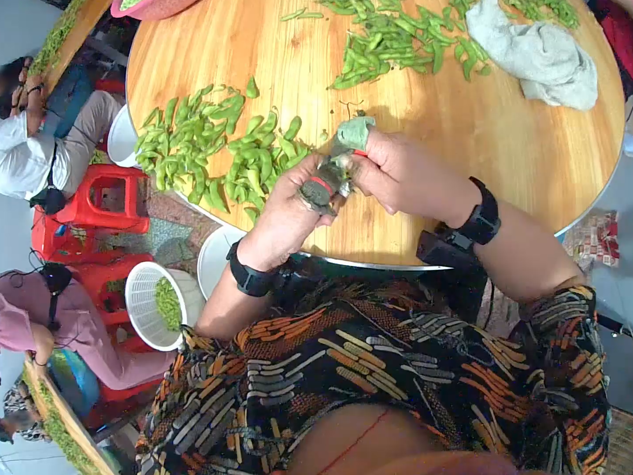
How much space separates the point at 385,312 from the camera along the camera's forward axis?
0.25 metres

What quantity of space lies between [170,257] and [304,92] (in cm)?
122.5

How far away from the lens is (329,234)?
32.6 centimetres

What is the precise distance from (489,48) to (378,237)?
32.8cm

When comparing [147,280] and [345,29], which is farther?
[147,280]

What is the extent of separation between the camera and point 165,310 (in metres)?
1.18

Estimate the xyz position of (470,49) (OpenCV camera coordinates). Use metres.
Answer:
(0.225, -0.272, 0.273)

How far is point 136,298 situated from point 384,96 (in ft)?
4.36

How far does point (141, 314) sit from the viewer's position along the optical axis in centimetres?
108.1

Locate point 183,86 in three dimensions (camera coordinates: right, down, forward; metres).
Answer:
(-0.228, -0.262, 0.372)

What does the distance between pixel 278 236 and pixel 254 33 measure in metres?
0.35

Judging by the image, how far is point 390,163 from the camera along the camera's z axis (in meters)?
0.21

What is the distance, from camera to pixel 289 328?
23.3 cm

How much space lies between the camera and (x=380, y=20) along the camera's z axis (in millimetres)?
292

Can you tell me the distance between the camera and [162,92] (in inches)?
15.14

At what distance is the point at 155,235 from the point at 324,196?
1.36 metres

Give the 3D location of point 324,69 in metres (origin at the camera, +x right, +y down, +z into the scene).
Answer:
(0.012, -0.233, 0.322)

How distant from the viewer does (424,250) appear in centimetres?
26.4

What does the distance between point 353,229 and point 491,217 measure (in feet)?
0.53
